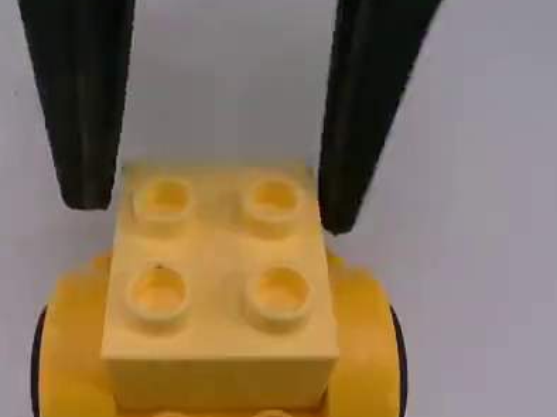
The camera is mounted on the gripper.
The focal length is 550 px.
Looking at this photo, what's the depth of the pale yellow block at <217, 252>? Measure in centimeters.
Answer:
8.4 cm
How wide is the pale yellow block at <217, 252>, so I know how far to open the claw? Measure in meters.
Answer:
0.032 m
